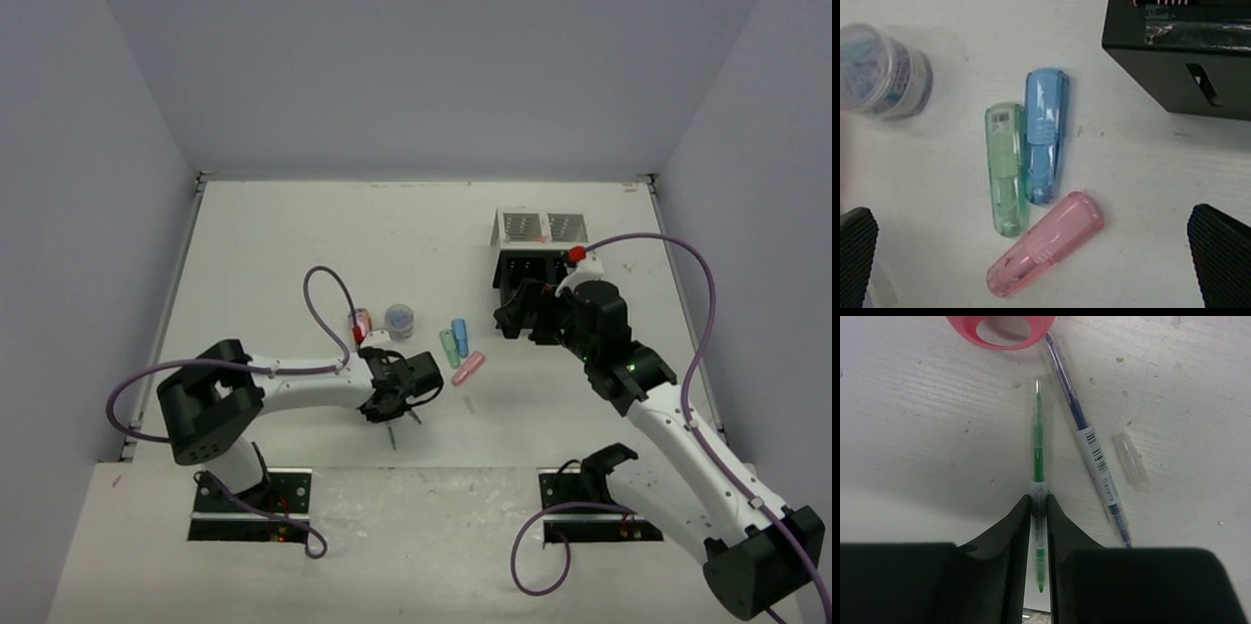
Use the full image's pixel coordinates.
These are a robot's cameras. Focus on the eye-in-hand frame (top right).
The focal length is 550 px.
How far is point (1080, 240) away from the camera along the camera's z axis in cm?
32.4

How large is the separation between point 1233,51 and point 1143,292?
17.1 cm

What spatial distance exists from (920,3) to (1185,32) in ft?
0.876

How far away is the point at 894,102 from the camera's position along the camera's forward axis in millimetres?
364

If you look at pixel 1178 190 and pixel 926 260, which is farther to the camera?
pixel 926 260

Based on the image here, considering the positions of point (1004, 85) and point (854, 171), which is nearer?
point (1004, 85)

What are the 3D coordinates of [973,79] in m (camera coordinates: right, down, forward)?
(-0.050, -0.052, 0.378)

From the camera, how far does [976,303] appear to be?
35.5 centimetres

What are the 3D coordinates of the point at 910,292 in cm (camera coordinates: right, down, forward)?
(-9.3, 9.5, 37.6)

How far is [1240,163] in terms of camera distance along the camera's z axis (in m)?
0.302

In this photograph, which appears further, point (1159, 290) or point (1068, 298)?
point (1068, 298)

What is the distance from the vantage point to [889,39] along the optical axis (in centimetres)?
35.3

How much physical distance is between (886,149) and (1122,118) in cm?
17.8

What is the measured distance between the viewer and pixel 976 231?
0.362m

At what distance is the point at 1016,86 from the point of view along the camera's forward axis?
0.364m

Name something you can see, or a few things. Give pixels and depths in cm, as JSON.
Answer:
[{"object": "pink marker", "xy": [1047, 242], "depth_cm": 32.7}, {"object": "blue marker", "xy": [1047, 135], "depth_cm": 33.6}, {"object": "round pot", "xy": [875, 70], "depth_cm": 35.1}, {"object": "green marker", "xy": [1005, 169], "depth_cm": 34.5}]

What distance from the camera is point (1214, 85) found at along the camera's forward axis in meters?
0.233
